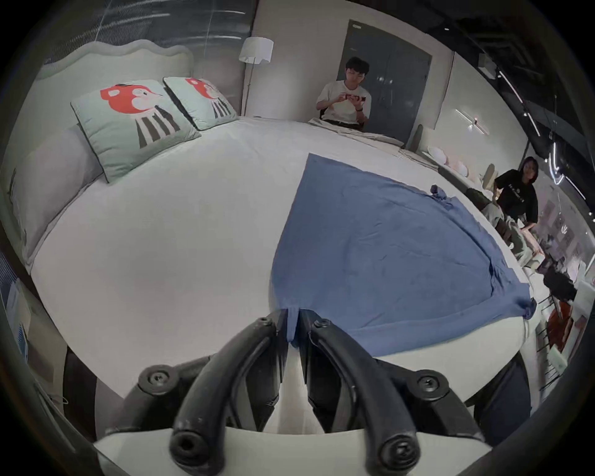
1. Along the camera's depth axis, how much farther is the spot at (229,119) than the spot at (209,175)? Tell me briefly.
By about 50.3 centimeters.
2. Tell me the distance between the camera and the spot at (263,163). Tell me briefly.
39.9 centimeters.
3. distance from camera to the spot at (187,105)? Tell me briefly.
Looks like 58.0 centimeters.
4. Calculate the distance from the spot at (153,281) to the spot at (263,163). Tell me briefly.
Estimated: 34.7 centimeters.
